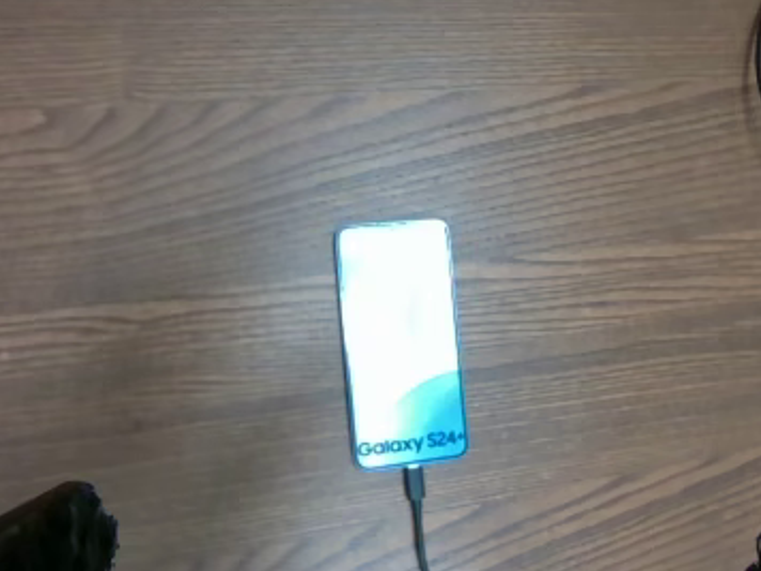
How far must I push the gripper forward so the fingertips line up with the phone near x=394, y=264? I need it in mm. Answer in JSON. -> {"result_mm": 342}
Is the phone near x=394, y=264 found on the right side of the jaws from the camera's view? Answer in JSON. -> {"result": false}
